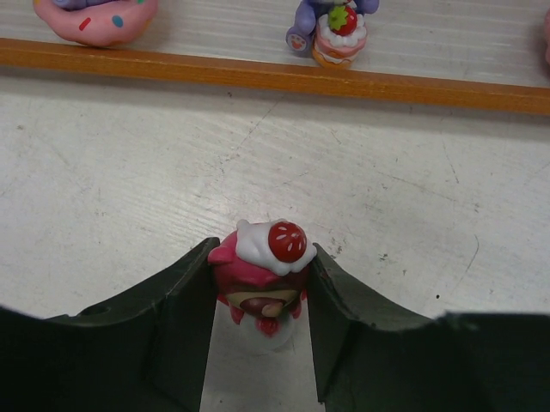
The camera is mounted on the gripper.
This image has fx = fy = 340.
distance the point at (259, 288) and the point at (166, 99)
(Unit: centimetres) About 12.3 centimetres.
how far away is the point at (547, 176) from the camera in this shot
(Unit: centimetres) About 18.4 centimetres.
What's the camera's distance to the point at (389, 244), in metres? About 0.171 metres.
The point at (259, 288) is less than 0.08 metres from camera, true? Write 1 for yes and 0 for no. 0
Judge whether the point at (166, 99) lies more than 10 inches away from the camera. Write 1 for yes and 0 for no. 0
